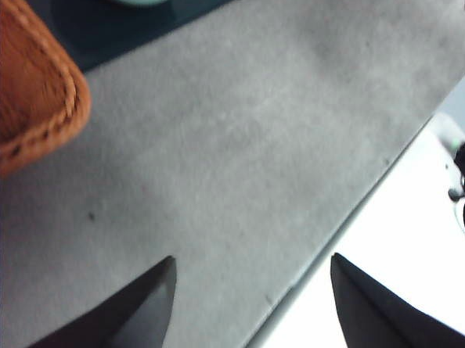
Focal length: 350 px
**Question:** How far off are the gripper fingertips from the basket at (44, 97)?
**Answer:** Around 201 mm, I'd say.

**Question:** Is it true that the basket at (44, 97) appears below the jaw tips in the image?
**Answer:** No.

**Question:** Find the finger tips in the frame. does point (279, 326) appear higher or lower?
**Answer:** Point (279, 326) is lower in the frame.

